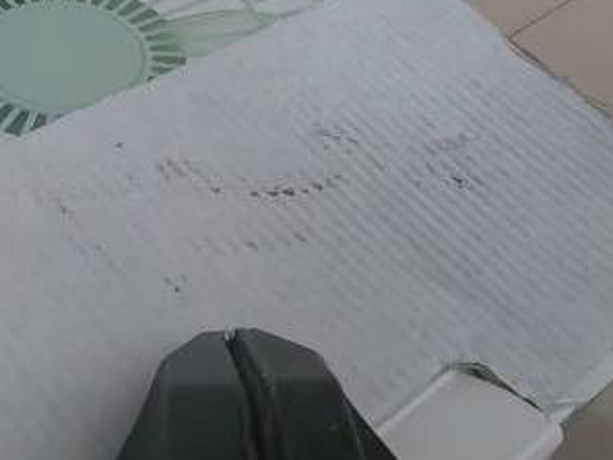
**Along the viewing direction, how far away is pixel (21,149) (mm)? Format: JSON**
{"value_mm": 121}

**Which is farther out, pixel (389,23) or pixel (514,296)? Format: JSON**
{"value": "pixel (389,23)"}

**Camera distance of pixel (157,291) (mm)? Format: JSON**
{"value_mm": 109}

**closest to cam between pixel (442,326) and pixel (453,145)? Format: JSON**
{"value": "pixel (442,326)"}

**Give me the range from the camera to pixel (190,116). (Unit: mm) Format: JSON**
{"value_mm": 134}

**How far would I have to move to get from pixel (453,145) to pixel (157,291) in a straight line (mm)? Format: JSON**
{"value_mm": 59}

**How much distance lies between pixel (442,326) and pixel (514,296), point to point (mm)? Format: JSON**
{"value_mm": 13}

